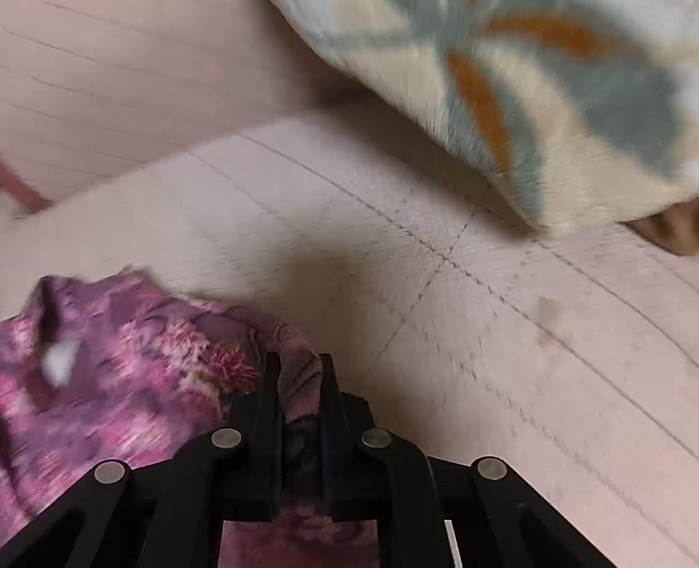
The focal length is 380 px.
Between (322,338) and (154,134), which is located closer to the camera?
(322,338)

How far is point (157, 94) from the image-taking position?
22.8 cm

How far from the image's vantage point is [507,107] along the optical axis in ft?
0.356

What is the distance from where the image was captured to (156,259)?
9.00 inches

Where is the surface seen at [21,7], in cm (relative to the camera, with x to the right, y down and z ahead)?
(-28.6, -25.4, 16.9)

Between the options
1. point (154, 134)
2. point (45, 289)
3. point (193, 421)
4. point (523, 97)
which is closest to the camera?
point (523, 97)

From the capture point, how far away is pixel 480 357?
0.156 metres

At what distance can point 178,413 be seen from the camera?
0.142 metres

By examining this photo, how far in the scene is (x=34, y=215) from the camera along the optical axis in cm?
31.3

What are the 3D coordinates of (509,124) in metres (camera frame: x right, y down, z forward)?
(0.056, -0.052, 0.112)

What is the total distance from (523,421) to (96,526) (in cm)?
15.2

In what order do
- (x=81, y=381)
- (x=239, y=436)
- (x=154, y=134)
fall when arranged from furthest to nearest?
(x=154, y=134), (x=81, y=381), (x=239, y=436)

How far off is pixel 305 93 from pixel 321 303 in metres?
0.153

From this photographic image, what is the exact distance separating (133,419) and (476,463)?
0.509ft

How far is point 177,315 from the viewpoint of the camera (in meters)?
0.162

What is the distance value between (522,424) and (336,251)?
0.406 feet

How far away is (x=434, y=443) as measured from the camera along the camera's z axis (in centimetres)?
14.7

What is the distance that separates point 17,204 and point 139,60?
0.984 feet

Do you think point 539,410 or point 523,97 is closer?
point 523,97

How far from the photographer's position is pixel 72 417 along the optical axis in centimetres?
16.2

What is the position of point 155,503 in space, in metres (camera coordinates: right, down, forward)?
(-0.037, 0.045, 0.059)

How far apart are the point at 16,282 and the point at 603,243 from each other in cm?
47.6
